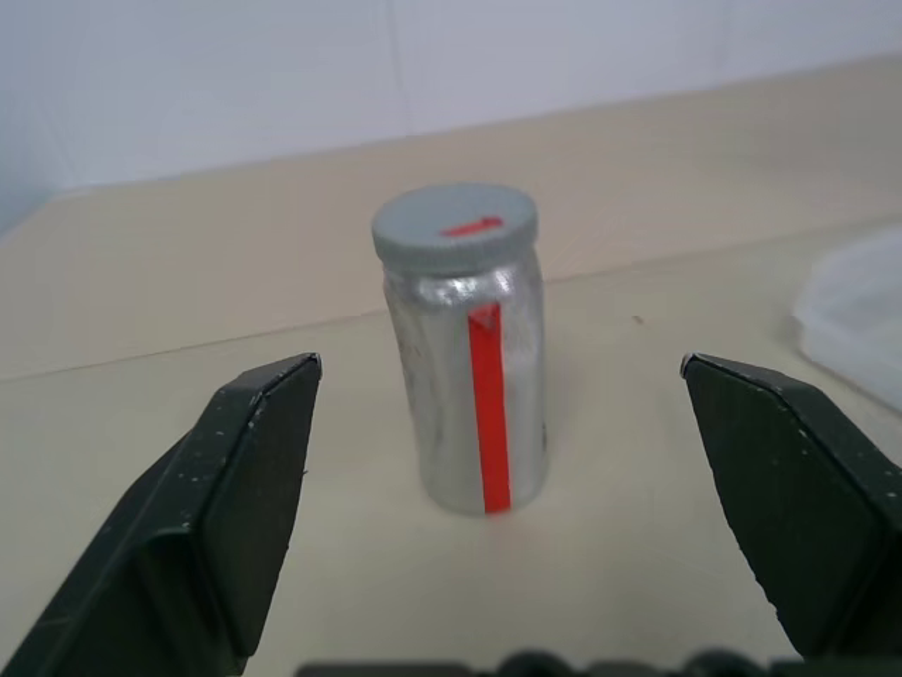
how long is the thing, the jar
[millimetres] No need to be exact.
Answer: ~115 millimetres
